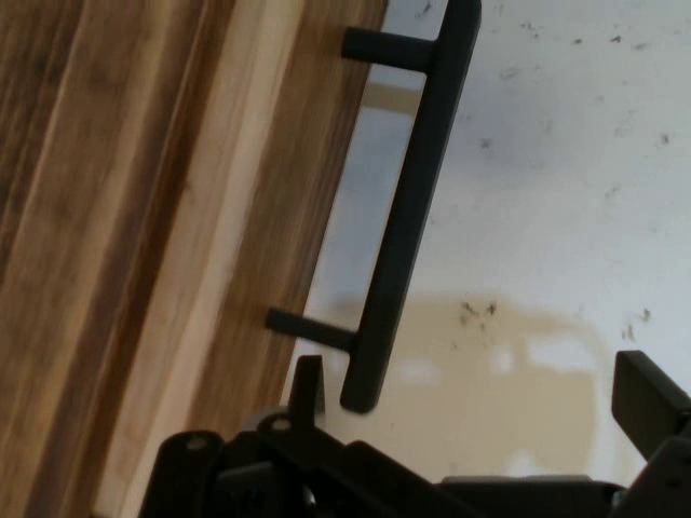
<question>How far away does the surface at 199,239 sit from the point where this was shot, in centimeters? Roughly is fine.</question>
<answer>Approximately 24 centimeters.</answer>
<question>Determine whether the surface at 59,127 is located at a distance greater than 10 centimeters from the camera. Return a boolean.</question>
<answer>true</answer>
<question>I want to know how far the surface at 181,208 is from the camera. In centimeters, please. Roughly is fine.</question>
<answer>Looks like 24 centimeters.</answer>
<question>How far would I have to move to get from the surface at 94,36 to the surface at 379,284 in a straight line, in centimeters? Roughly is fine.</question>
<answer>About 14 centimeters apart.</answer>
